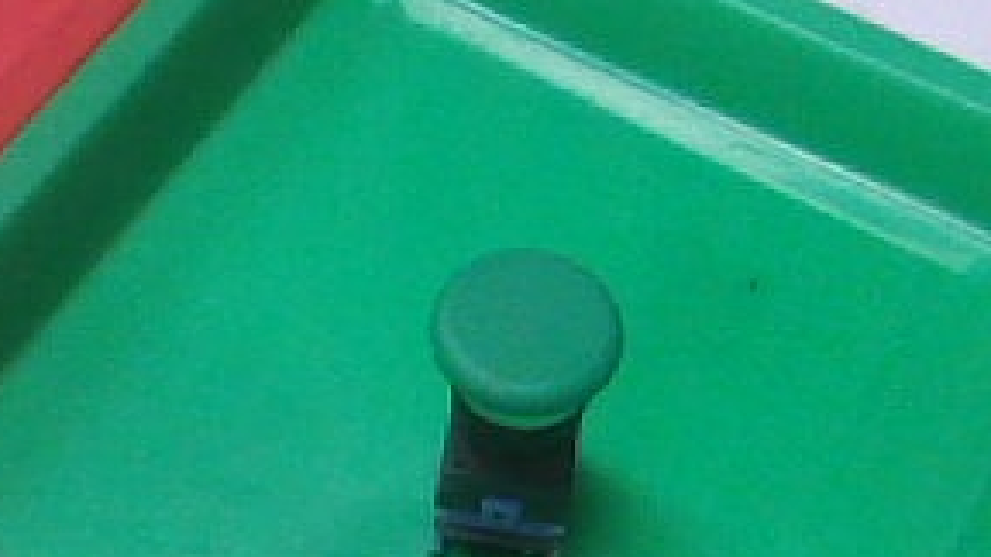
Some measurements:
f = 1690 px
Operator: width of the green button @ x=524, y=324? Give it in cm. Round it. Just the number.
Robot: 4
Operator: Please report the distance between the lens and the green button @ x=524, y=324. Give it in cm. Round it. Just the number.
Robot: 33
